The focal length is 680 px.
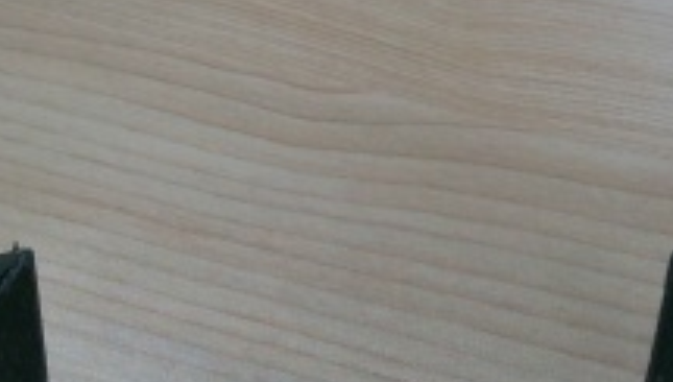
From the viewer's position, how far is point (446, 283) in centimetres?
14.6

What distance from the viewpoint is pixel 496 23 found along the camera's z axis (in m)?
0.195

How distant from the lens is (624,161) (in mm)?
168

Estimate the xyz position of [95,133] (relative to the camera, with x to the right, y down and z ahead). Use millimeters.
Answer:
(-59, -14, 163)

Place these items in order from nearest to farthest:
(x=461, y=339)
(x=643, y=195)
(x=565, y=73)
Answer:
(x=461, y=339) < (x=643, y=195) < (x=565, y=73)

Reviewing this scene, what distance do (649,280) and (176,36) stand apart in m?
0.131

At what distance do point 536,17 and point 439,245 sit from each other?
83 millimetres

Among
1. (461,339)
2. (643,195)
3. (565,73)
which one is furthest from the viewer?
(565,73)

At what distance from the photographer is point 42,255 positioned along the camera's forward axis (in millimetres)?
143

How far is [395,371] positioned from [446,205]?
0.043 metres

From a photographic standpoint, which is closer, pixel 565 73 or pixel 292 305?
pixel 292 305

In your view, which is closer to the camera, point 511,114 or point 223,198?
point 223,198

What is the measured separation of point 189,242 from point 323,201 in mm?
32

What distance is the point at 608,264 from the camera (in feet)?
0.495

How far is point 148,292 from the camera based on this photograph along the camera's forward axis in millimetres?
139

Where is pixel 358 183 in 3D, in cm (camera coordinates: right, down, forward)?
(0.5, -0.2, 16.0)

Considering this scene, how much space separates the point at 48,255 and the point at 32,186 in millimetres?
20

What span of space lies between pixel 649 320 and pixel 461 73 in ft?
0.251

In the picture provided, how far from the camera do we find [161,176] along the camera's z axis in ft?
0.514

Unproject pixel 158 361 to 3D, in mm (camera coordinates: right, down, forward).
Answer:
(-35, 34, 130)

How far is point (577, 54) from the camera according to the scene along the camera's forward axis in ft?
0.621

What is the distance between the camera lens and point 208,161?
0.160m

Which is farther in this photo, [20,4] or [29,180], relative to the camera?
[20,4]
